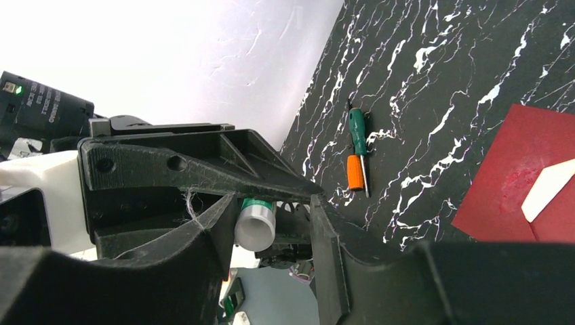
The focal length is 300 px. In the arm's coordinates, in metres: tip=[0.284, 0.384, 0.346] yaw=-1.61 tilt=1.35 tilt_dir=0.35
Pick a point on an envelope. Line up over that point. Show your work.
Envelope: pixel (515, 169)
Where the gripper would land: (279, 200)
Error right in the image ~ -0.003 m
Error up in the image ~ 0.056 m
Image right, in the arm's axes = (cos(yaw), sin(yaw)) = (cos(-1.61), sin(-1.61)) = (-0.039, -0.999)
Image up, in the arm's axes = (-sin(yaw), cos(yaw)) = (0.999, -0.039)
Move = error right * image right + error up * image up = -0.003 * (-0.039, -0.999) + 0.056 * (0.999, -0.039) = (0.056, 0.001) m
Goal = tip + move = (0.284, 0.384) + (0.056, 0.001) = (0.340, 0.385) m
Length of the move = sqrt(0.056**2 + 0.001**2) = 0.056 m
Already lined up (within 0.02 m)? 0.056 >= 0.02, so no
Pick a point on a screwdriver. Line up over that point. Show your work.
Screwdriver: pixel (357, 152)
Where the gripper would land: (279, 200)
Error right in the image ~ -0.226 m (measured parallel to the ground, though from here the point appears right of the landing spot)
Error up in the image ~ 0.132 m
Image right, in the arm's axes = (cos(yaw), sin(yaw)) = (cos(-1.61), sin(-1.61)) = (-0.039, -0.999)
Image up, in the arm's axes = (-sin(yaw), cos(yaw)) = (0.999, -0.039)
Move = error right * image right + error up * image up = -0.226 * (-0.039, -0.999) + 0.132 * (0.999, -0.039) = (0.141, 0.221) m
Goal = tip + move = (0.284, 0.384) + (0.141, 0.221) = (0.425, 0.605) m
Length of the move = sqrt(0.141**2 + 0.221**2) = 0.262 m
Already lined up (within 0.02 m)? 0.262 >= 0.02, so no
